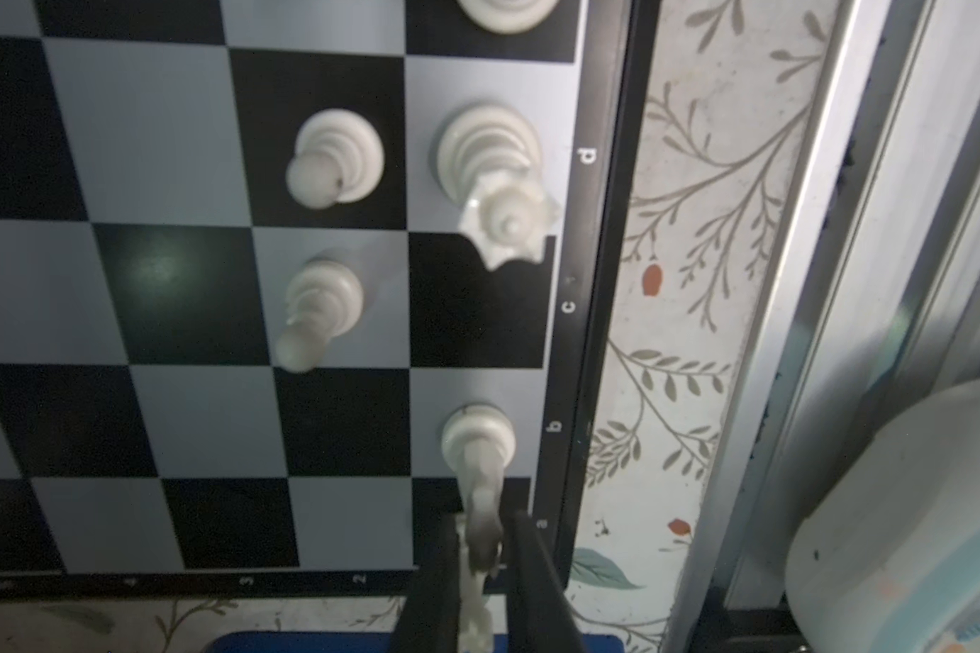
Is the white knight at column 478, row 444 still farther away than 3cm along the line the tool tip is pointing? Answer in JSON. -> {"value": false}
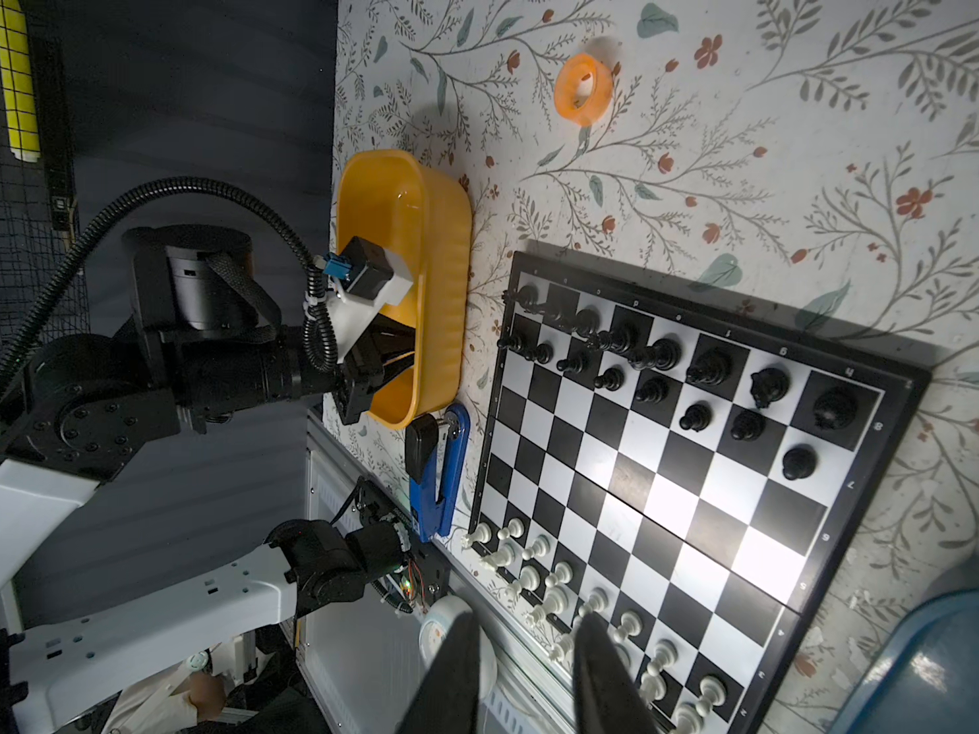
Is the board at column 691, row 493 still farther away than 30cm along the line the tool tip is pointing? Answer in JSON. -> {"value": false}
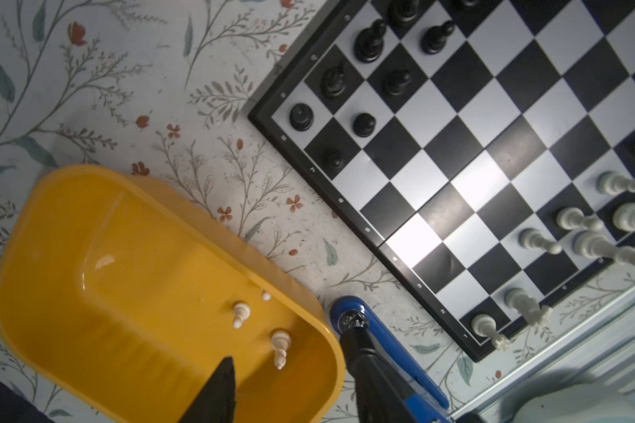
Is the yellow tray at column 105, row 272 still farther away than 7cm along the line the tool tip is pointing? Answer in JSON. -> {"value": true}
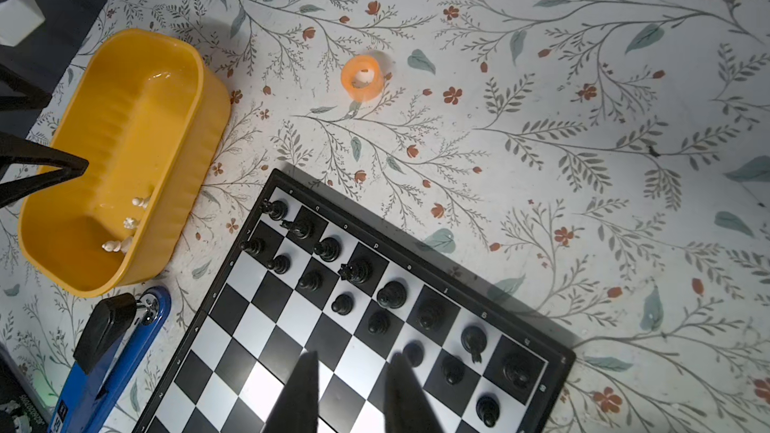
Is the board at column 247, row 278 still farther away than 40cm along the line the tool tip is pointing? Answer in JSON. -> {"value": false}
